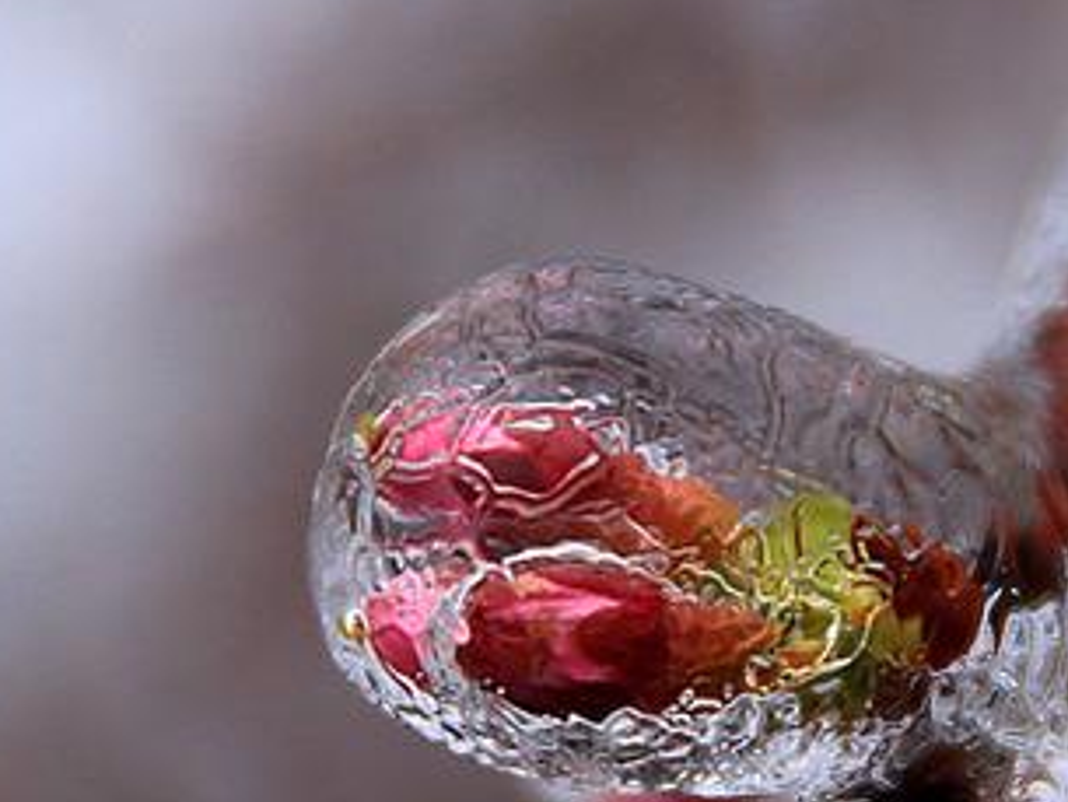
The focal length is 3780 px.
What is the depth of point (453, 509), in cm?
12.0
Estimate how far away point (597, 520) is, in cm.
12.0
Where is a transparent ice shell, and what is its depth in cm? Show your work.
Location: (656, 537)
Edges: (320, 481), (1020, 635)
Size in the image = √((1020 − 320)² + (635 − 481)²) = 717 px
Actual size ≈ 2.3 cm
Depth = focal length × actual size / size in the image = 3780 × 2.3 / 717 = 12.1 cm
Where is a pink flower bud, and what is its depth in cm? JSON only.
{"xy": [600, 639], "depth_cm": 12.1}
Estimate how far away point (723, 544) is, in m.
0.121
